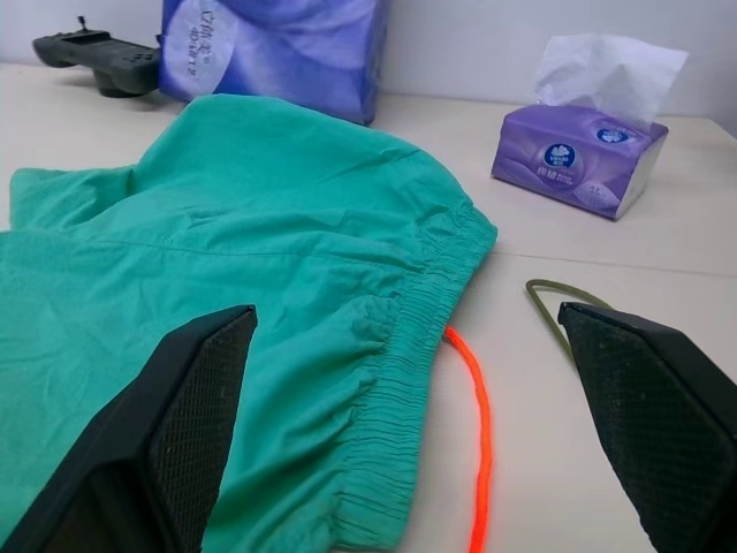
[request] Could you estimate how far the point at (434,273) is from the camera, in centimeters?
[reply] 27.2 cm
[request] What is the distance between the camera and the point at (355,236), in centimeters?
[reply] 29.0 cm
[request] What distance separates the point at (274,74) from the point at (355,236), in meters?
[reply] 0.270 m
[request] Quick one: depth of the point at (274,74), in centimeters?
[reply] 46.8 cm
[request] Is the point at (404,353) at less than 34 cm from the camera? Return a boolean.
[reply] true
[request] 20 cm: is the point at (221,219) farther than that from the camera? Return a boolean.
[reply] true
